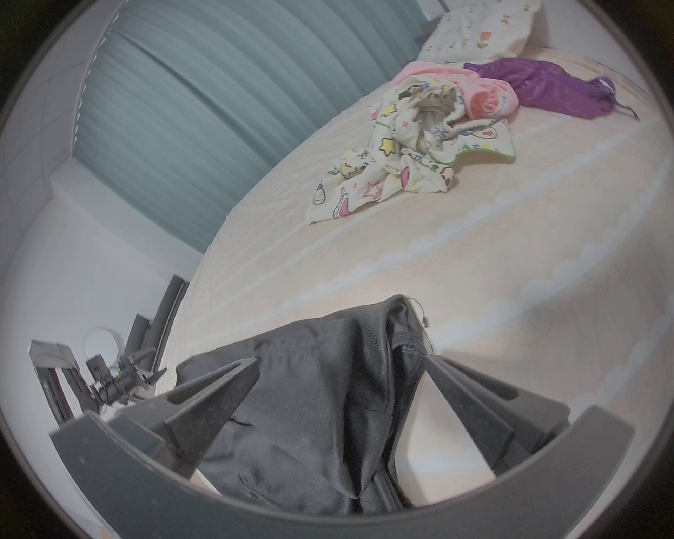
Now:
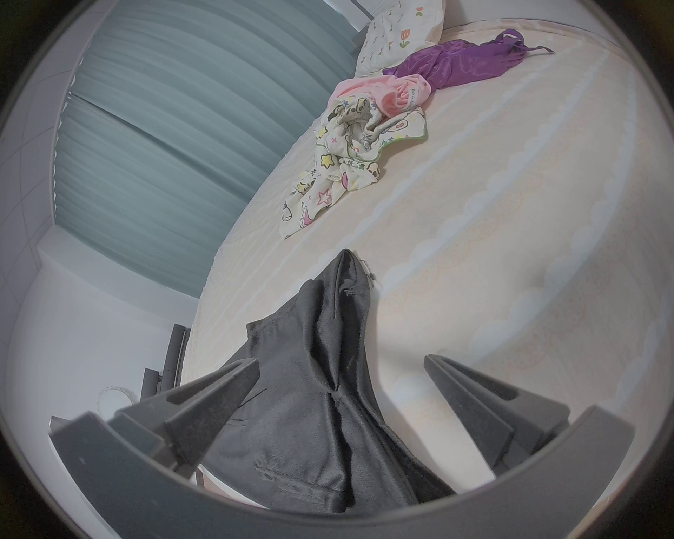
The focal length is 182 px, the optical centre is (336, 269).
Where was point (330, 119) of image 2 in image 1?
[401, 97]
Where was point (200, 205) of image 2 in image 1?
[222, 160]
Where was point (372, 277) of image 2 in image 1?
[425, 323]
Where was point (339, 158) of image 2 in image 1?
[402, 147]
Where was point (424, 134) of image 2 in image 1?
[513, 155]
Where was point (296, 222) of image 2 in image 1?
[328, 209]
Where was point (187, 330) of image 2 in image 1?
[185, 283]
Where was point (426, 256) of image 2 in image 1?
[500, 320]
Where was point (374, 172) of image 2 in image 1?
[448, 179]
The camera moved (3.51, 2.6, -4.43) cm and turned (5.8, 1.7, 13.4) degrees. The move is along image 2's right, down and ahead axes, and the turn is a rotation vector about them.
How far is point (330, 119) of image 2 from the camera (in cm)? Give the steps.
Same point in image 1: (401, 97)
Lens distortion: too large to triangulate
Depth ≈ 23.0 cm
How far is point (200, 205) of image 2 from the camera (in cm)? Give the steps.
Same point in image 1: (222, 160)
Lens distortion: too large to triangulate
Depth ≈ 138.6 cm
